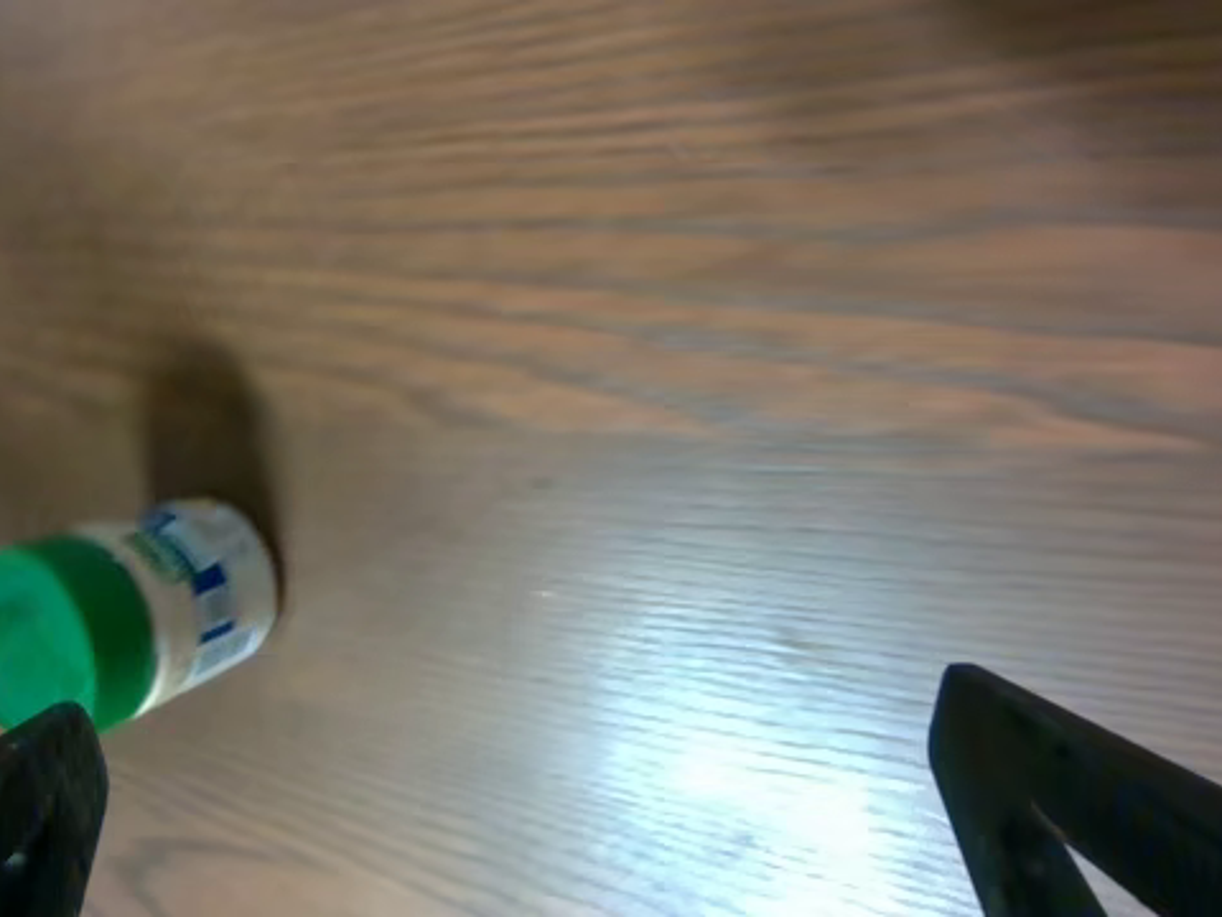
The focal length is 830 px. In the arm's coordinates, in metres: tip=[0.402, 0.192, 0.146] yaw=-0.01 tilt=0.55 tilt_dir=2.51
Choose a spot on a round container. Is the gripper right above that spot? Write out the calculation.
Round container: pixel (113, 610)
Where the gripper would land: (742, 525)
Offset right in the image ≈ -0.170 m
Offset up in the image ≈ -0.030 m
Image right, in the arm's axes = (cos(yaw), sin(yaw)) = (cos(-0.01), sin(-0.01)) = (1.000, -0.010)
Image up, in the arm's axes = (-sin(yaw), cos(yaw)) = (0.010, 1.000)
Move = offset right × image right + offset up × image up = -0.170 × (1.000, -0.010) + (-0.030) × (0.010, 1.000) = (-0.170, -0.028) m
Target = tip + move = (0.402, 0.192) + (-0.170, -0.028) = (0.232, 0.164) m
Distance to move = √((-0.170)² + (-0.028)²) = 0.172 m
Lined up (within 0.02 m)? 0.172 ≥ 0.02, so no
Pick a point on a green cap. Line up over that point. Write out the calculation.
Green cap: pixel (57, 648)
Where the gripper would land: (742, 525)
Offset right in the image ≈ -0.181 m
Offset up in the image ≈ -0.041 m
Image right, in the arm's axes = (cos(yaw), sin(yaw)) = (cos(-0.01), sin(-0.01)) = (1.000, -0.010)
Image up, in the arm's axes = (-sin(yaw), cos(yaw)) = (0.010, 1.000)
Move = offset right × image right + offset up × image up = -0.181 × (1.000, -0.010) + (-0.041) × (0.010, 1.000) = (-0.181, -0.039) m
Target = tip + move = (0.402, 0.192) + (-0.181, -0.039) = (0.221, 0.153) m
Distance to move = √((-0.181)² + (-0.039)²) = 0.185 m
Lined up already (within 0.02 m)? 0.185 ≥ 0.02, so no
